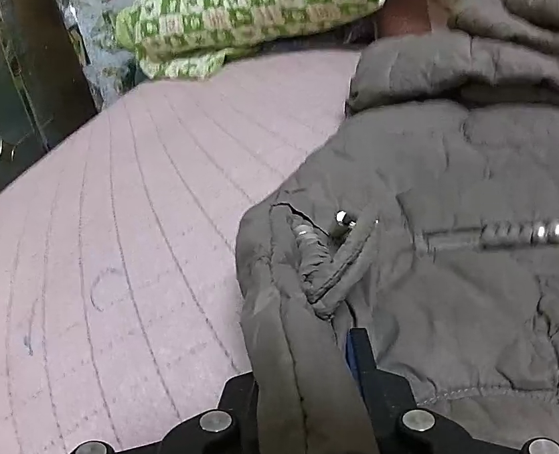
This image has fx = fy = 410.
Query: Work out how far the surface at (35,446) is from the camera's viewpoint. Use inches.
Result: That's 6.4 in.
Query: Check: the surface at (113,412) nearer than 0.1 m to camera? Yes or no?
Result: No
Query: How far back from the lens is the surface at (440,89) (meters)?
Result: 0.315 m, roughly.
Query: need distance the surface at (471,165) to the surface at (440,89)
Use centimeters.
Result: Just about 12.2 cm.
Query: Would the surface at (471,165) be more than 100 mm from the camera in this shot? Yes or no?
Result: Yes
